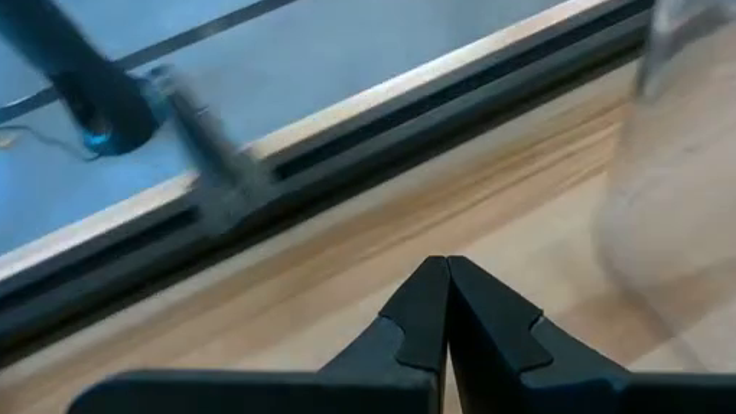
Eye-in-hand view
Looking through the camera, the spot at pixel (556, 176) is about 6.4 inches away.
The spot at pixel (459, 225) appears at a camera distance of 6.4 inches.
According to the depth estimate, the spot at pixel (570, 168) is 6.5 inches from the camera.
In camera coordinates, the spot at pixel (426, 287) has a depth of 3.4 inches.
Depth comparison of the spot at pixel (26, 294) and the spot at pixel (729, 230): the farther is the spot at pixel (26, 294).
